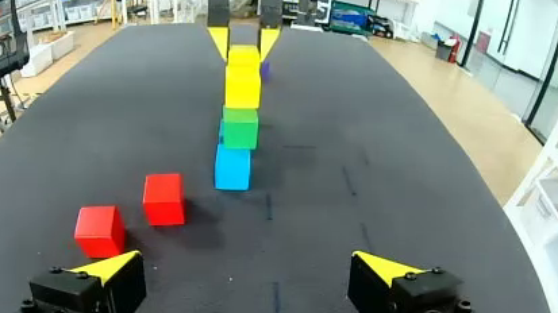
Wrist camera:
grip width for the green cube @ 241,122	0.029 m
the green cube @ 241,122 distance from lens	0.241 m
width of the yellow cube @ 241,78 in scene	0.030 m
